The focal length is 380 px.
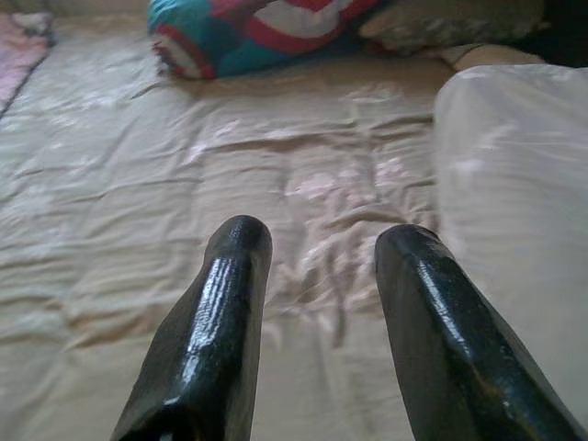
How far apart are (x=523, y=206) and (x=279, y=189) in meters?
0.325

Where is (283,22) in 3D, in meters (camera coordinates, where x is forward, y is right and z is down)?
(0.773, -0.032, -0.420)

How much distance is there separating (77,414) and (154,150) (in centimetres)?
43.5

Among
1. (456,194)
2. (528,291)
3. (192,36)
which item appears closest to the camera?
(528,291)

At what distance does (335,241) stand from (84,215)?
35.9 cm

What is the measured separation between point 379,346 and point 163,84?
2.406ft

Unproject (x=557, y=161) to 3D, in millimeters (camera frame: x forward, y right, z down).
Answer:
(408, 289, -67)

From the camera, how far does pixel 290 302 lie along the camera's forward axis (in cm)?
41.1

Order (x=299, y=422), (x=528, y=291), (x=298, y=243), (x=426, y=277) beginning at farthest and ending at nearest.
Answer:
(x=298, y=243) → (x=299, y=422) → (x=528, y=291) → (x=426, y=277)

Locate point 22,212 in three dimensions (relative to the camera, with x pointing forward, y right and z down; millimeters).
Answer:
(527, -400, -13)

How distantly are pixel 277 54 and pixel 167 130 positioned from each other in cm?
31.5

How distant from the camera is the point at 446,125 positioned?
53.5 centimetres

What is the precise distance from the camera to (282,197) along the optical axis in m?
0.554

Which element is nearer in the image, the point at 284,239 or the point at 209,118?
the point at 284,239

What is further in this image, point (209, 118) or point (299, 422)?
point (209, 118)

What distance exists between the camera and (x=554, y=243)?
0.313m

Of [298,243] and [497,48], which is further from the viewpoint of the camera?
[497,48]

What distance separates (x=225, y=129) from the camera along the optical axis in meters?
0.690

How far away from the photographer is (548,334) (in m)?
0.252

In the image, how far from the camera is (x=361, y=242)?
0.469 m

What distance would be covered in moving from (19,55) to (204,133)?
23.87 inches

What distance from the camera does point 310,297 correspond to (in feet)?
1.361

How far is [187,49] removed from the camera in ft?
2.512
